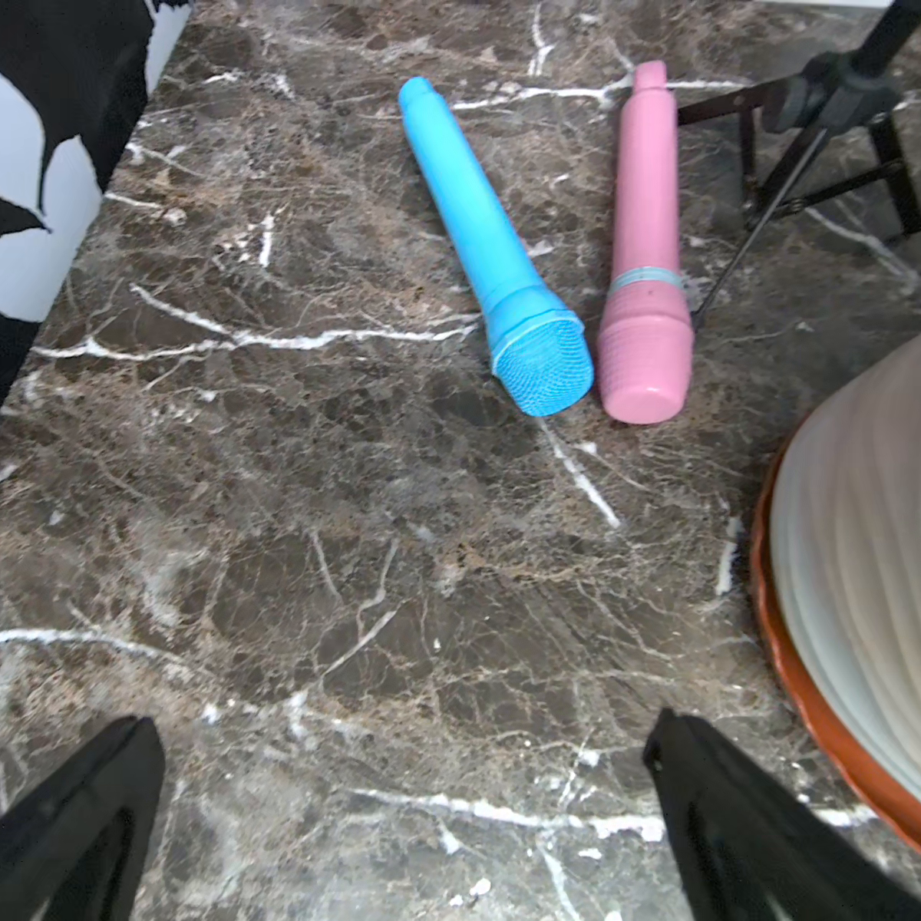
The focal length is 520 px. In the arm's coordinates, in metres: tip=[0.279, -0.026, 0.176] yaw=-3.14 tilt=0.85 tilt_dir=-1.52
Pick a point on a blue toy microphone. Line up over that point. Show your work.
Blue toy microphone: at (486, 239)
Spot straight below the gripper: (425, 693)
Offset right in the image ≈ 0.039 m
Offset up in the image ≈ 0.218 m
Image right, in the arm's axes = (cos(yaw), sin(yaw)) = (cos(-3.14), sin(-3.14)) = (-1.000, -0.002)
Image up, in the arm's axes = (-sin(yaw), cos(yaw)) = (0.002, -1.000)
Move = offset right × image right + offset up × image up = 0.039 × (-1.000, -0.002) + 0.218 × (0.002, -1.000) = (-0.039, -0.218) m
New position = tip + move = (0.279, -0.026) + (-0.039, -0.218) = (0.240, -0.244) m
Length of the move = √((-0.039)² + (-0.218)²) = 0.221 m
Lined up before the move (within 0.02 m)? 0.221 ≥ 0.02, so no
